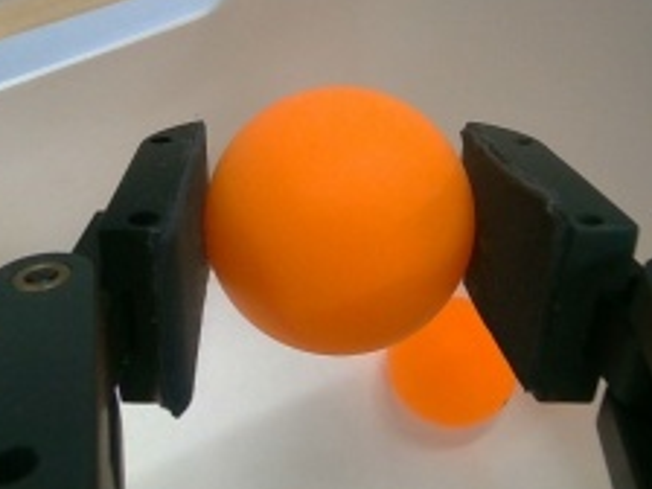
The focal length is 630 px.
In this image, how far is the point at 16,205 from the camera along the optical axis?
0.633ft

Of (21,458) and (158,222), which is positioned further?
(158,222)

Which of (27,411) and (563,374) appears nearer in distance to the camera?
(27,411)

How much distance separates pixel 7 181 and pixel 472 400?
0.514ft

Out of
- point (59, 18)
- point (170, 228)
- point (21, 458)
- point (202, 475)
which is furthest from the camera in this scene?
point (59, 18)

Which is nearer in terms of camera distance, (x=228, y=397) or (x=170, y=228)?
(x=170, y=228)

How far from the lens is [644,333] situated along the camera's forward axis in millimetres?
75

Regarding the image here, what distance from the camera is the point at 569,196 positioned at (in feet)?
0.287

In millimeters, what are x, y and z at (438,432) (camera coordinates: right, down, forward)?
(37, 62, 212)

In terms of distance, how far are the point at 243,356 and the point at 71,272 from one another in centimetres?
14.8

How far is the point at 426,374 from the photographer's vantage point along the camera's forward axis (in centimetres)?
20.2

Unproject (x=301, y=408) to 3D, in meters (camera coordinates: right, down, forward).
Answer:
(-0.009, 0.055, 0.214)

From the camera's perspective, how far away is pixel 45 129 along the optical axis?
0.176m

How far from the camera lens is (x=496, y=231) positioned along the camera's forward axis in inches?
3.88

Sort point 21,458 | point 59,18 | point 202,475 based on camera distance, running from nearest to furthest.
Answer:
point 21,458 < point 202,475 < point 59,18

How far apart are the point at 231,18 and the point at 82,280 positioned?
0.119 m

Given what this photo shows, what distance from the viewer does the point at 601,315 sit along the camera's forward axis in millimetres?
85

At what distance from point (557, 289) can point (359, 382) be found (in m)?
0.142

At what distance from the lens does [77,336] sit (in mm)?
66

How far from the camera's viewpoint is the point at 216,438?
210 mm

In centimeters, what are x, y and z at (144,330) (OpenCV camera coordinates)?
(-2.4, 1.1, 8.2)

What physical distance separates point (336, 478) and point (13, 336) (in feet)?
0.527
